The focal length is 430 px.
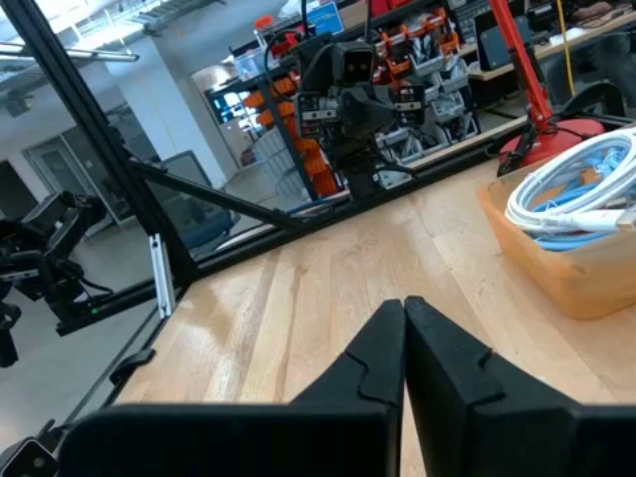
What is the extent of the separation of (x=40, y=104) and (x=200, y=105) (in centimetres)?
168.8

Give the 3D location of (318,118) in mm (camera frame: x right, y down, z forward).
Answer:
(2, -155, 558)

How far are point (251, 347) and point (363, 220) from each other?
30.9 cm

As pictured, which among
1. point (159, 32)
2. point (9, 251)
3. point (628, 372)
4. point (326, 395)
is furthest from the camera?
point (159, 32)

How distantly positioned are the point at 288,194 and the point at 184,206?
103.0 cm

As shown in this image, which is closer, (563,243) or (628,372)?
(628,372)

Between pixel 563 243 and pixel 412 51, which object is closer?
pixel 563 243

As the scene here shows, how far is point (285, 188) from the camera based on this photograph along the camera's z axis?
3259mm

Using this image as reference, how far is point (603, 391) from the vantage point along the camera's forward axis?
246 millimetres

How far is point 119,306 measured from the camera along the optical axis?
2.781 feet

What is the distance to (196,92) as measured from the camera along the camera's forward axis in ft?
17.135

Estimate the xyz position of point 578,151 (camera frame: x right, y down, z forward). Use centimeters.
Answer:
(24.9, -8.3, 38.8)

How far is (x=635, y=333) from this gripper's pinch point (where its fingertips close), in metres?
0.260

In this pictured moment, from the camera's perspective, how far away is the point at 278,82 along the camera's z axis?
9.584 feet

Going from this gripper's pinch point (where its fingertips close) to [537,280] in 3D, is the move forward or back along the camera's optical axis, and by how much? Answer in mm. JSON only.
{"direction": "forward", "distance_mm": 251}

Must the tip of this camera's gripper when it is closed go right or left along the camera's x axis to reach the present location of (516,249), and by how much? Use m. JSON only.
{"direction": "right", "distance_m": 0.165}

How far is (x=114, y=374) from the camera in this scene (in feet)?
1.925

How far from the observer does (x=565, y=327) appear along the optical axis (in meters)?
0.307

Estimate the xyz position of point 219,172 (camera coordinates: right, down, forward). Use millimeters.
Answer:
(-1182, -795, 5335)

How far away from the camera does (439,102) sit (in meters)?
2.372

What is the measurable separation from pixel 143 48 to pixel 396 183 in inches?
208.94

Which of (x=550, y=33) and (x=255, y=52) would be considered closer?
(x=550, y=33)

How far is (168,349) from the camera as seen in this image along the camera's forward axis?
23.54 inches

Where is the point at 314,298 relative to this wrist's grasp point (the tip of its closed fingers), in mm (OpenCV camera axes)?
(-24, 56, 431)

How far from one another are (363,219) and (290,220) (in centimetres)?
13.5

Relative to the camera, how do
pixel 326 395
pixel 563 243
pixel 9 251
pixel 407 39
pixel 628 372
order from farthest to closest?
pixel 407 39 → pixel 9 251 → pixel 563 243 → pixel 628 372 → pixel 326 395

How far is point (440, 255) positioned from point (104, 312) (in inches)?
26.25
